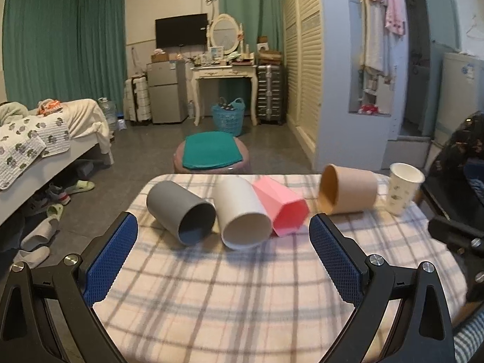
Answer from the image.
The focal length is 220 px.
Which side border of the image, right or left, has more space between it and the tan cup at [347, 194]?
Left.

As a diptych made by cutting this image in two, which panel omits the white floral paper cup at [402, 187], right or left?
Left.

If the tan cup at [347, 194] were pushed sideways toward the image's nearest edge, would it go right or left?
Right.

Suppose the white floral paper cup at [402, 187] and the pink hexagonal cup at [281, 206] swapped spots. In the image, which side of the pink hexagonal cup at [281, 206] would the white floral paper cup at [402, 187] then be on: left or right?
Left.

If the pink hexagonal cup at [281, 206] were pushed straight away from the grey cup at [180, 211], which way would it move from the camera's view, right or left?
Right.

